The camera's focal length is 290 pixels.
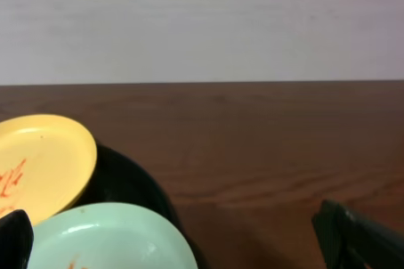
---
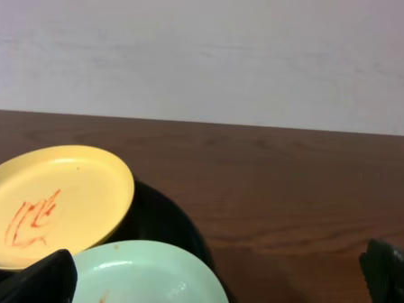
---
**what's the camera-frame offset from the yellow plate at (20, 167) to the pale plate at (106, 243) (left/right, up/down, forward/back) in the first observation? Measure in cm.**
12 cm right, 6 cm down and 9 cm back

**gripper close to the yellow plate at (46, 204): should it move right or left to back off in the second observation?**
Right

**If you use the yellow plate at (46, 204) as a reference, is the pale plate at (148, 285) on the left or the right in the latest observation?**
Right

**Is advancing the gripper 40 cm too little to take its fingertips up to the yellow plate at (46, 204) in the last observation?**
No

